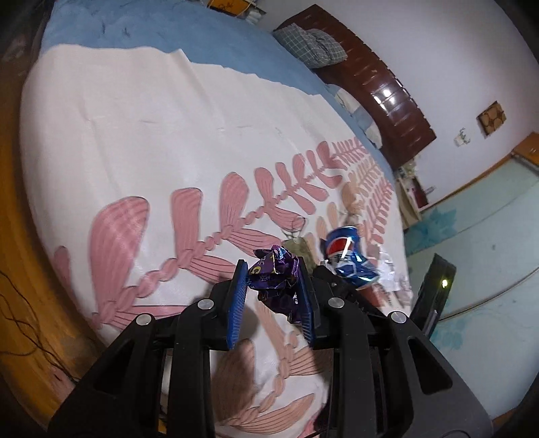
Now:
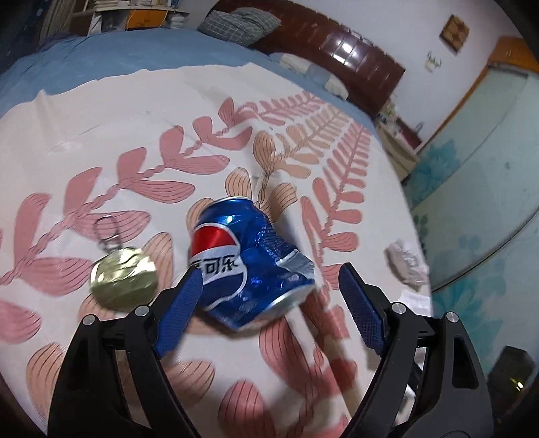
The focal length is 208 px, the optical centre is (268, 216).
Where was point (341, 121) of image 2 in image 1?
[375, 173]
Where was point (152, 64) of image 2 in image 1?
[255, 68]
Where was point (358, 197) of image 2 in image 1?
[380, 239]
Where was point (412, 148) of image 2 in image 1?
[418, 206]
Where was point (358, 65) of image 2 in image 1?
[398, 120]
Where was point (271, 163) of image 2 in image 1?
[353, 208]
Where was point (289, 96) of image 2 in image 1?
[345, 140]
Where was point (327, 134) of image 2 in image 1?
[367, 183]
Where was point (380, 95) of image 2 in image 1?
[407, 153]
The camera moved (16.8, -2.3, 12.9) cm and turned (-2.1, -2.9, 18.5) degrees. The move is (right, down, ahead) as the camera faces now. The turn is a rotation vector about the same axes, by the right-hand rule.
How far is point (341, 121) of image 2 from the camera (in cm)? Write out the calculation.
Match in image 1: (375, 173)
Lens distortion: too large to triangulate
Depth: about 68.5 cm
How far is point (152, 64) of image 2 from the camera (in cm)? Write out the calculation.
Match in image 1: (255, 68)
Lens distortion: too large to triangulate
Depth: about 39.6 cm
